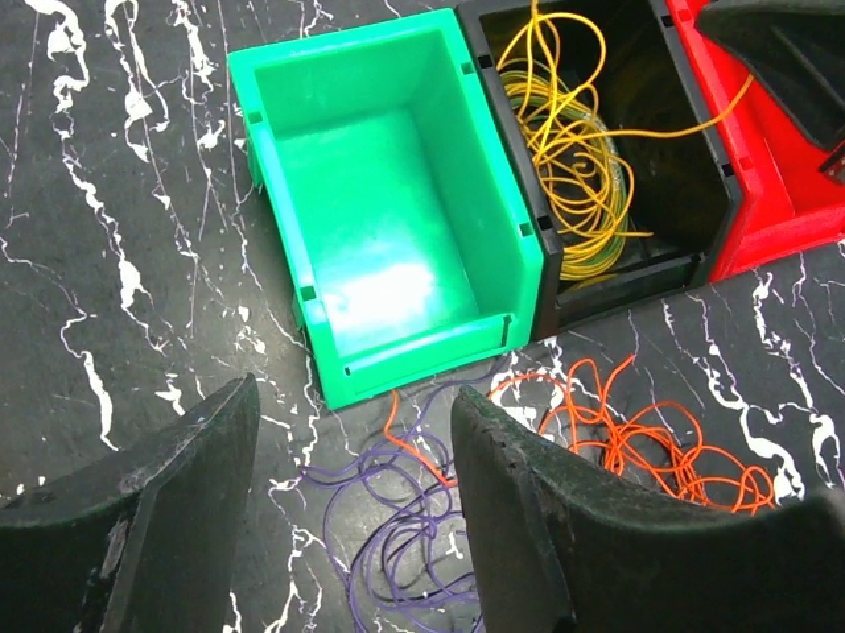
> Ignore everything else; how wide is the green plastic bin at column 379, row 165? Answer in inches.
4.7
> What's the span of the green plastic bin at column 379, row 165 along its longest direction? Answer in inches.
7.2
